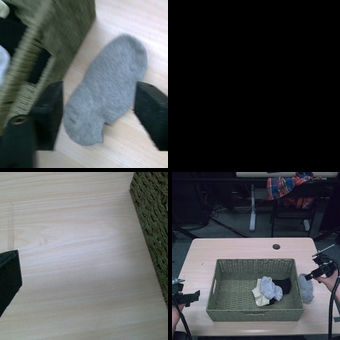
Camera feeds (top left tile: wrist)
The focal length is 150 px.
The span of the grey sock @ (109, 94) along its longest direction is 15.8cm.
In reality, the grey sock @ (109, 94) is 7.3cm wide.
